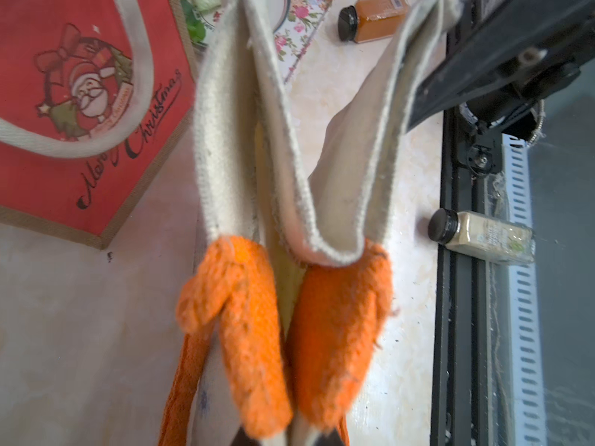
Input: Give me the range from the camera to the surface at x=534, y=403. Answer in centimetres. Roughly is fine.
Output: Approximately 32 centimetres
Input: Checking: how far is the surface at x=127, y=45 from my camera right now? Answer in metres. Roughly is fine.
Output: Approximately 0.23 metres
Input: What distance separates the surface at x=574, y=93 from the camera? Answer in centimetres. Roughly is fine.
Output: Approximately 45 centimetres
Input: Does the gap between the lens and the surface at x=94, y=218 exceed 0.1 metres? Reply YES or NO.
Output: YES
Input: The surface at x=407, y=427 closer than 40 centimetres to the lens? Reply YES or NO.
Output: YES
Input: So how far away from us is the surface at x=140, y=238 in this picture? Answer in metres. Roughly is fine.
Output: Approximately 0.30 metres
